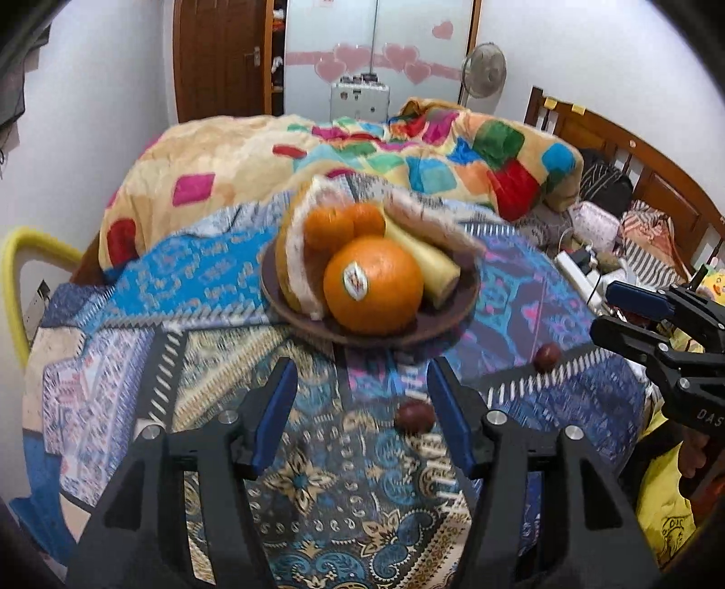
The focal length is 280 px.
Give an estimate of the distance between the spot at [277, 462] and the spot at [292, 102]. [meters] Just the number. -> 2.108
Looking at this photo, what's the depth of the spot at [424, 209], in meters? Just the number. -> 0.205
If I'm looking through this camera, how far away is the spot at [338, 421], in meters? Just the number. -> 0.158
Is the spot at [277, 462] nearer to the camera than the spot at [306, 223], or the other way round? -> spot at [277, 462]
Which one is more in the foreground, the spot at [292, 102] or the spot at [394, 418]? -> spot at [394, 418]
